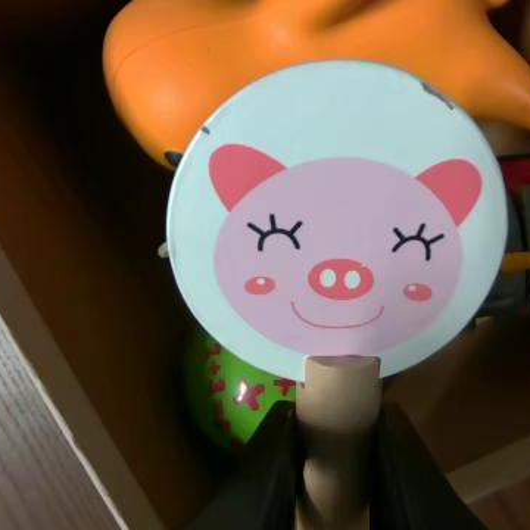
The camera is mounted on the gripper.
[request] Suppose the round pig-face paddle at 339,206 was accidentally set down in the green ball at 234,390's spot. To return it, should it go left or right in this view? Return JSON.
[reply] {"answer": "right"}
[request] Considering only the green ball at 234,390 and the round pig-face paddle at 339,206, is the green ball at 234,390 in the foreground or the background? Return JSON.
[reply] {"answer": "the background"}
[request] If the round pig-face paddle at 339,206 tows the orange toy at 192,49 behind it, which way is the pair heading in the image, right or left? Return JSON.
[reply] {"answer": "right"}
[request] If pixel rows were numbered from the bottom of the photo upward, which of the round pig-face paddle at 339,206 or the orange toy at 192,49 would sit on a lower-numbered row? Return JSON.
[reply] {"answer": "the round pig-face paddle"}
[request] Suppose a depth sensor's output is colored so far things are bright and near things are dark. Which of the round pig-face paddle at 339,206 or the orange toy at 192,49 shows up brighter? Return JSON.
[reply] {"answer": "the orange toy"}
